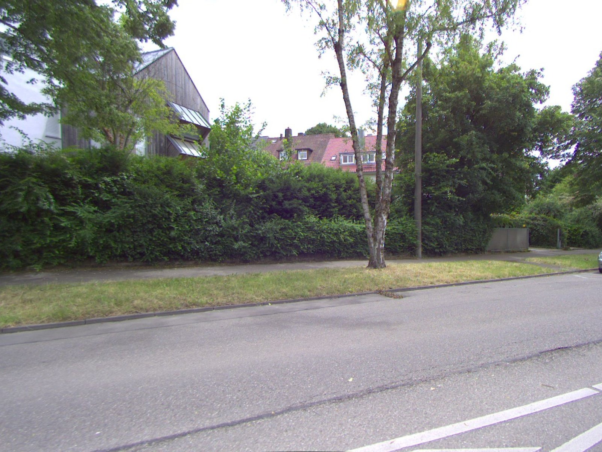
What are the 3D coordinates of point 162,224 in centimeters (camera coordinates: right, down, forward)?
(-398, -4, 1073)

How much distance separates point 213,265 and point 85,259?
3383 millimetres

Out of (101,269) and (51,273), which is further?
(101,269)

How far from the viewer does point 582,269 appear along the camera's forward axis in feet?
45.3

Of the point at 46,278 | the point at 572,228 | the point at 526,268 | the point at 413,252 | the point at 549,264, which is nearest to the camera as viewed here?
the point at 46,278

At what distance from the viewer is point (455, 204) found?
1733 centimetres

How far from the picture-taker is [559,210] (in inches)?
1168

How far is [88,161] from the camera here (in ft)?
34.8

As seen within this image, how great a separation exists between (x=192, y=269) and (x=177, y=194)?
2292 mm

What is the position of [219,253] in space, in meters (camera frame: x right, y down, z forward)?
(-2.62, 0.86, 11.98)

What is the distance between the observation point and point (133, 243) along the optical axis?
1053 centimetres

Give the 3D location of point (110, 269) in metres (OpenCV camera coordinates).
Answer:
(-5.22, 1.14, 10.27)

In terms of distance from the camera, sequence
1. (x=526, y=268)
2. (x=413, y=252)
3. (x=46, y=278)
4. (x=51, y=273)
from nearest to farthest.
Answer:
(x=46, y=278) < (x=51, y=273) < (x=526, y=268) < (x=413, y=252)

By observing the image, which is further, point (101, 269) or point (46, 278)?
point (101, 269)

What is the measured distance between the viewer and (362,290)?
880 centimetres

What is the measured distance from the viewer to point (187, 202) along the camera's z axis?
11.2m

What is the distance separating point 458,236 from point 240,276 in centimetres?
1250

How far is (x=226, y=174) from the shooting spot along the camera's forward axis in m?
12.4

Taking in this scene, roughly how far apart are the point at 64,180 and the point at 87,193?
0.59 m

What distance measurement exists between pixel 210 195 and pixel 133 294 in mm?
5360

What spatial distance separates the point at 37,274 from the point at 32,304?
369 centimetres

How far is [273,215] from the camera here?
42.5ft

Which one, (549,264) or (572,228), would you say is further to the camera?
(572,228)
